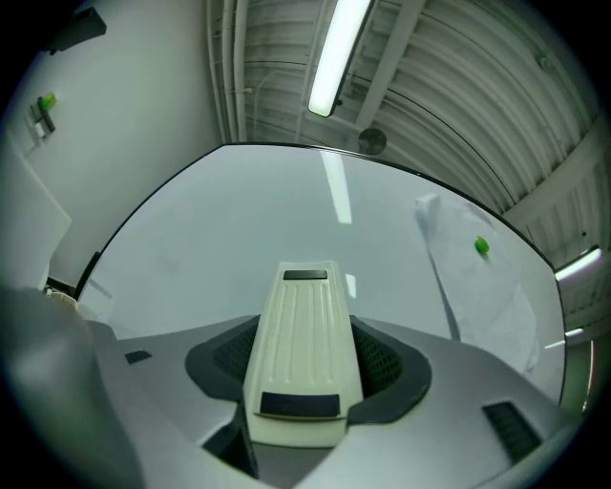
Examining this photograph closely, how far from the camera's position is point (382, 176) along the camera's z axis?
241 millimetres

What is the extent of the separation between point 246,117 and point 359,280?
2190 millimetres

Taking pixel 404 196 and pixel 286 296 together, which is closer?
pixel 286 296

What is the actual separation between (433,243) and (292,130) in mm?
1789

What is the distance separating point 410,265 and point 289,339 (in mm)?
144

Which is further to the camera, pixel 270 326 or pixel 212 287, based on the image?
pixel 212 287

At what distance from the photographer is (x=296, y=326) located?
84 mm

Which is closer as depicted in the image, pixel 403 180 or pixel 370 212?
pixel 370 212

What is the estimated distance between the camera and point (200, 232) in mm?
190

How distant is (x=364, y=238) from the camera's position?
16.4 centimetres

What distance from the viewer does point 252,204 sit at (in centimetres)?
21.4

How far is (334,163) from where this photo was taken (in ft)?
0.90

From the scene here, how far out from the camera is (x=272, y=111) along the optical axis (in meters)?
1.29

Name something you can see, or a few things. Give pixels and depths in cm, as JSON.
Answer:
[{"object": "ribbed eraser", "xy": [302, 353], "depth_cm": 6.9}, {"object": "board", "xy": [239, 221], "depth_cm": 19.6}]

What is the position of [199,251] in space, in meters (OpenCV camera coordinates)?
(-0.145, 0.011, 0.171)

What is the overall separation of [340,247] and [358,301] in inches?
2.39

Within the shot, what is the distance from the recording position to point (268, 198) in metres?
0.22

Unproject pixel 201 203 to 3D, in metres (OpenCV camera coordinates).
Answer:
(-0.196, -0.075, 0.234)
